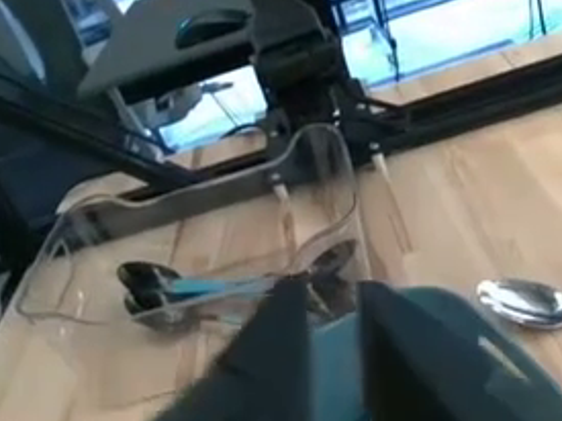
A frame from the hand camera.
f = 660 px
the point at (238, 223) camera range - 67.7 centimeters
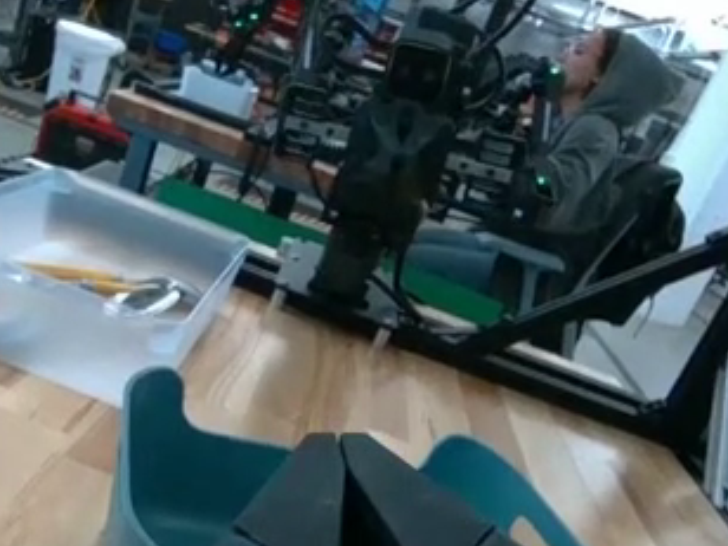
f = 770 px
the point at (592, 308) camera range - 76.0 centimeters
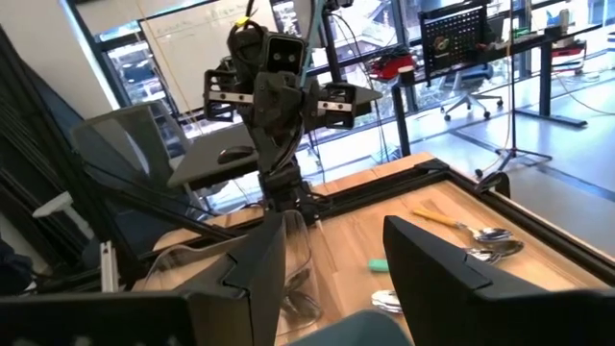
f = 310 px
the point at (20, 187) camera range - 215.6 centimeters
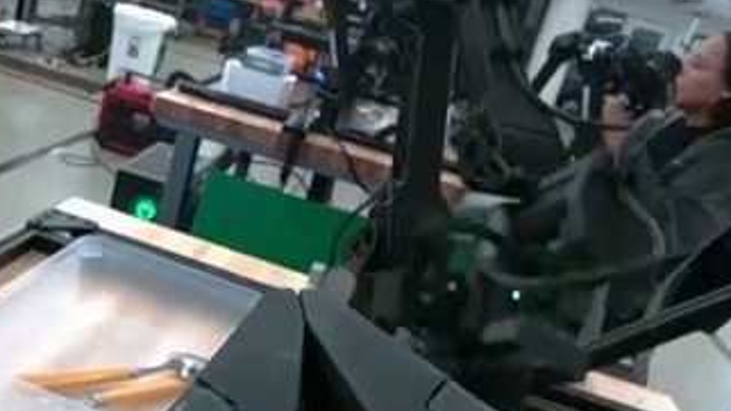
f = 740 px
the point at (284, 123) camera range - 179.2 centimeters
